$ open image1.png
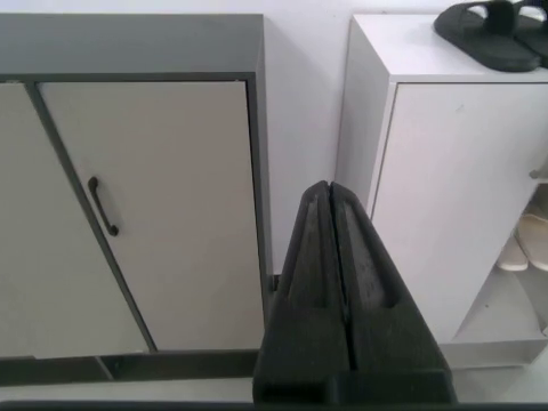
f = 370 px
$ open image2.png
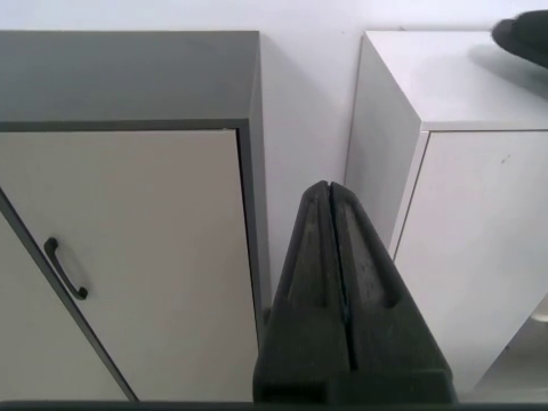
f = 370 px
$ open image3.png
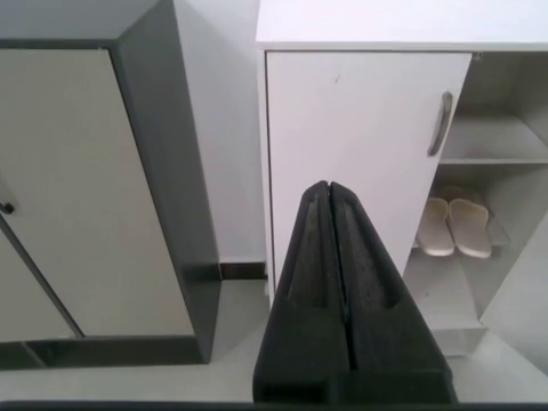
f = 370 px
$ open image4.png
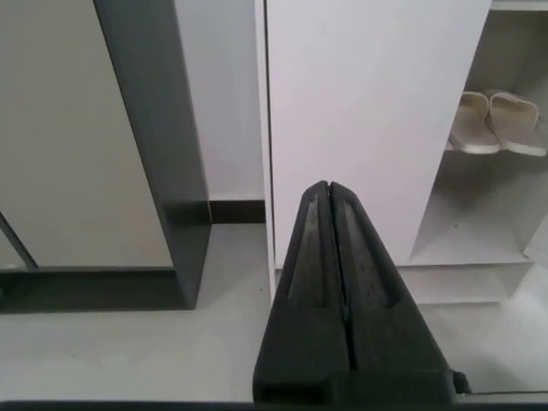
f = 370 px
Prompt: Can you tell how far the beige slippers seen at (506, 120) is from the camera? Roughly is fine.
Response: About 66 centimeters

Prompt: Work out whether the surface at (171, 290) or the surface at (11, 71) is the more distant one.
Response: The surface at (171, 290)

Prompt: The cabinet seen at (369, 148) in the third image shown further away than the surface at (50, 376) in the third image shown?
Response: No

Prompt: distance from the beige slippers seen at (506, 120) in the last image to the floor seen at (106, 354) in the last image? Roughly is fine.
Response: About 91 centimeters

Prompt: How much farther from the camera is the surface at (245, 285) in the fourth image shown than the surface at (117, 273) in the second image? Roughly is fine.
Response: 39 centimeters

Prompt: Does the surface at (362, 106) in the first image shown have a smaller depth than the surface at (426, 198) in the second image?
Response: No

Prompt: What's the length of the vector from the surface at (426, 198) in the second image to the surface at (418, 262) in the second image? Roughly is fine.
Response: About 12 centimeters

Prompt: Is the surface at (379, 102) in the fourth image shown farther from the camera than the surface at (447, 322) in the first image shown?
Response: No

